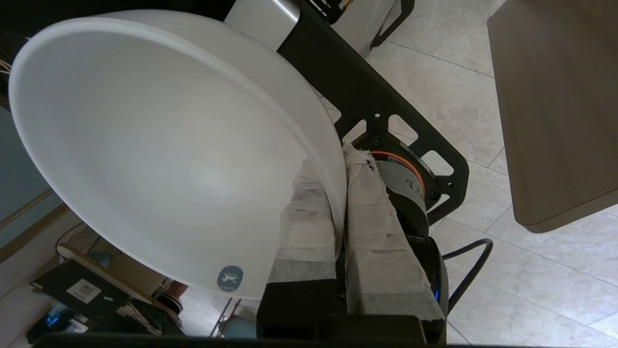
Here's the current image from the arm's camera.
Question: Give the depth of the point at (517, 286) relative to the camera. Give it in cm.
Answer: about 150.7 centimetres

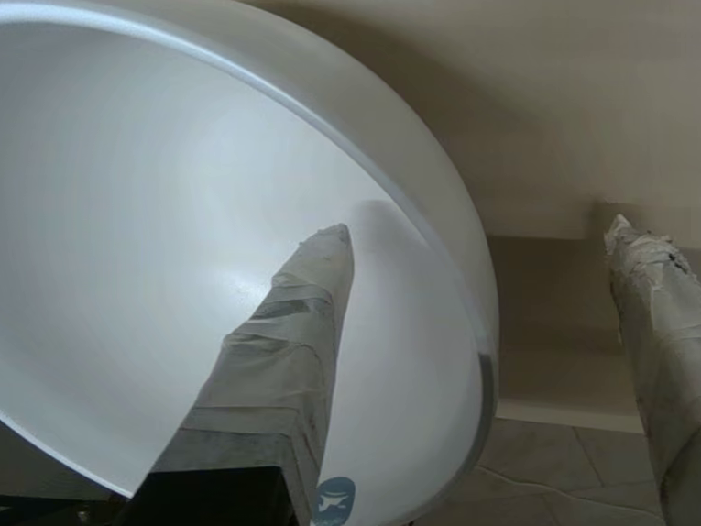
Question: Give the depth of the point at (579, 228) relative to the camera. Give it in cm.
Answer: about 14.8 centimetres

